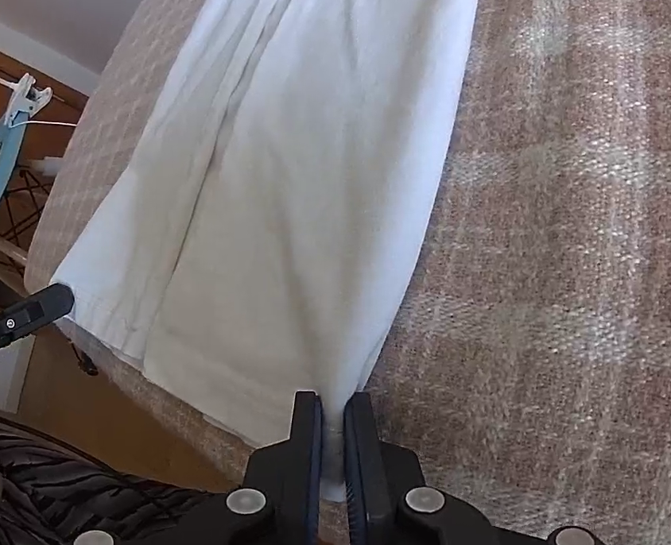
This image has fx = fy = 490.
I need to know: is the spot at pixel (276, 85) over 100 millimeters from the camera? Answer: yes
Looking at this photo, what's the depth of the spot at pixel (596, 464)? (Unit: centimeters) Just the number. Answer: 8.4
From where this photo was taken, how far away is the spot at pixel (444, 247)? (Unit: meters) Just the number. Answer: 0.127
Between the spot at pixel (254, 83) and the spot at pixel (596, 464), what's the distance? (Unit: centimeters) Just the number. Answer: 19.4
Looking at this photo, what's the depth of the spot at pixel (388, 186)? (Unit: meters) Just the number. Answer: 0.138
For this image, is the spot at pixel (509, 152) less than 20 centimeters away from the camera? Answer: yes
